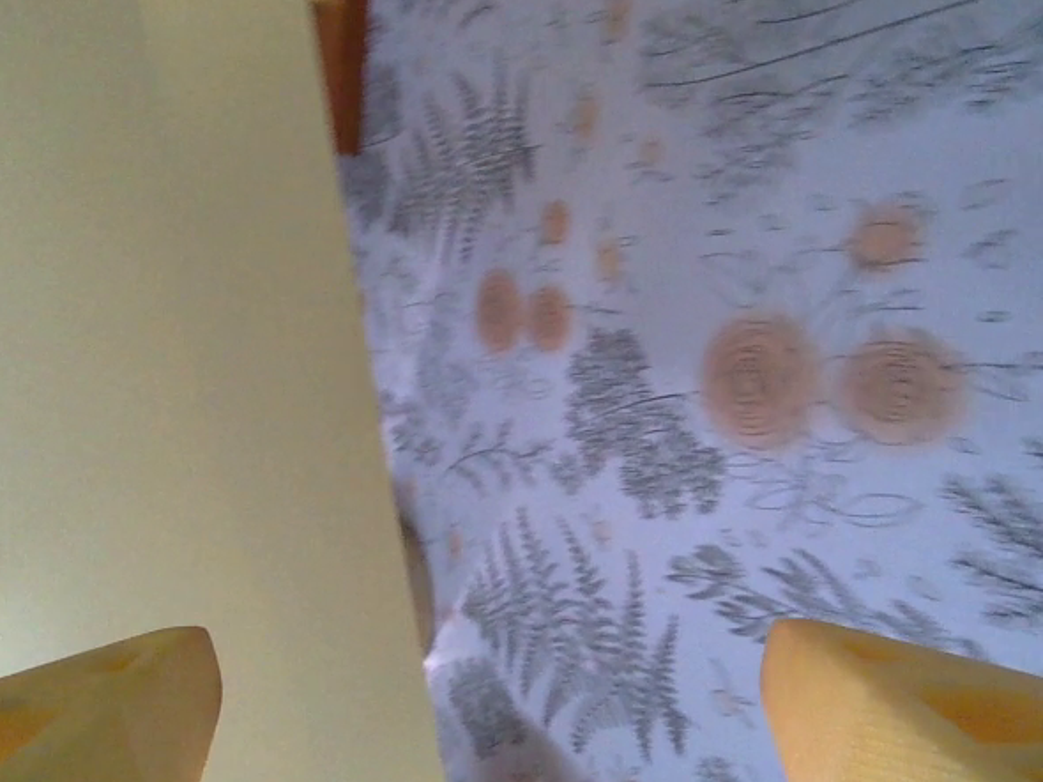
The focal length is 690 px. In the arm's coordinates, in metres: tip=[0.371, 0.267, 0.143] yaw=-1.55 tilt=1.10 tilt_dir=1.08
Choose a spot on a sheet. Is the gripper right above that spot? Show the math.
Sheet: at (144, 358)
Going straight down, the gripper lands at: (969, 539)
Offset right in the image ≈ -0.057 m
Offset up in the image ≈ 0.043 m
Image right, in the arm's axes = (cos(yaw), sin(yaw)) = (cos(-1.55), sin(-1.55)) = (0.021, -1.000)
Image up, in the arm's axes = (-sin(yaw), cos(yaw)) = (1.000, 0.021)
Move = offset right × image right + offset up × image up = -0.057 × (0.021, -1.000) + 0.043 × (1.000, 0.021) = (0.042, 0.058) m
Goal = tip + move = (0.371, 0.267) + (0.042, 0.058) = (0.413, 0.325) m
Length of the move = √(0.042² + 0.058²) = 0.072 m
Lined up (within 0.02 m)? 0.072 ≥ 0.02, so no
